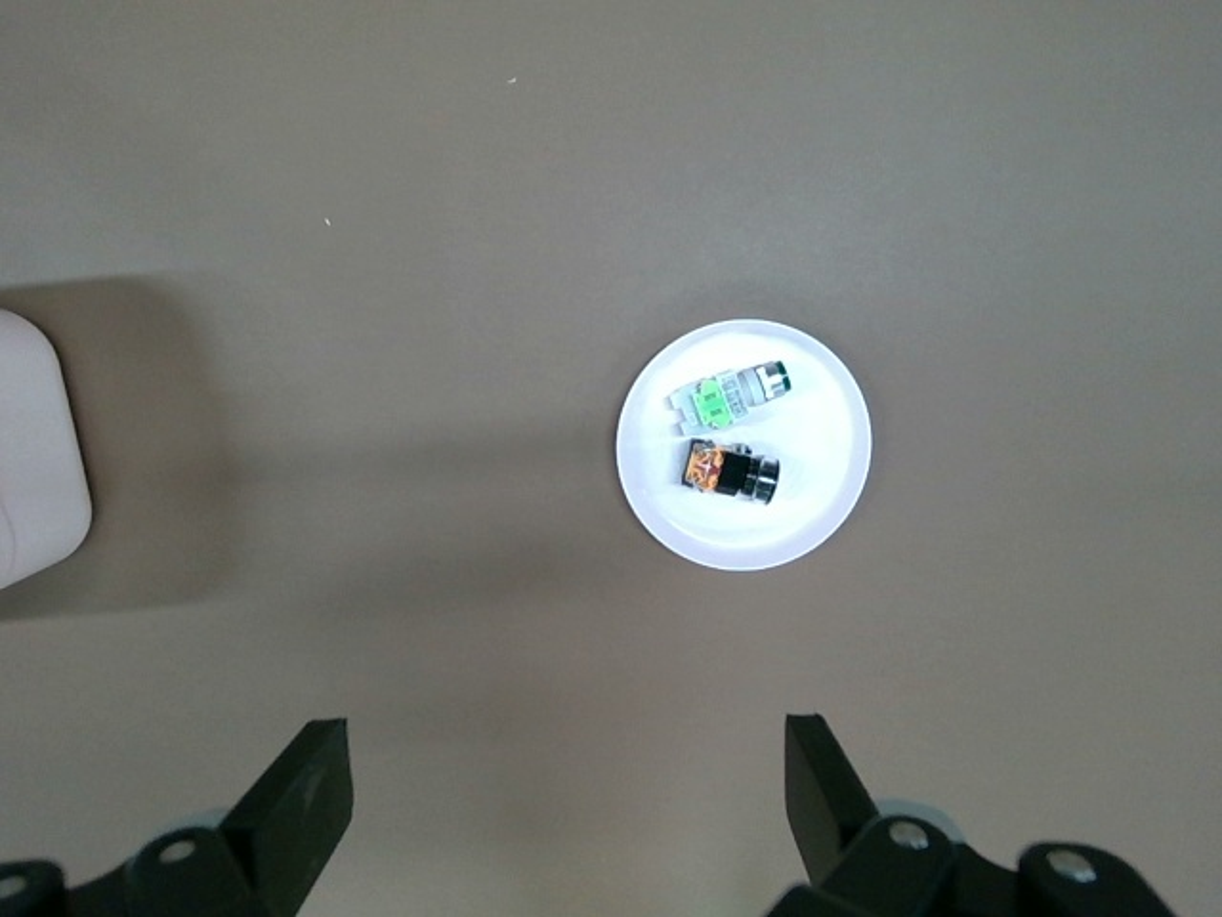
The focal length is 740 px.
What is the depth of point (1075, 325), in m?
0.53
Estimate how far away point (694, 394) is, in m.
0.52
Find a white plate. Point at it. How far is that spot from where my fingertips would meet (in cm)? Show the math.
Where the fingertips would meet: at (566, 730), depth ≈ 16.4 cm
White plate: at (816, 428), depth ≈ 54.9 cm
Ahead = object depth - fingertip depth = 54.9 - 16.4 = 38.5 cm
Right of the fingertips ≈ 16.0 cm
Down from the fingertips ≈ -8.4 cm
Distance = √(ahead² + right² + down²) = √(38.5² + 16.0² + (-8.4)²) = 42.5 cm
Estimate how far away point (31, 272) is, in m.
0.55
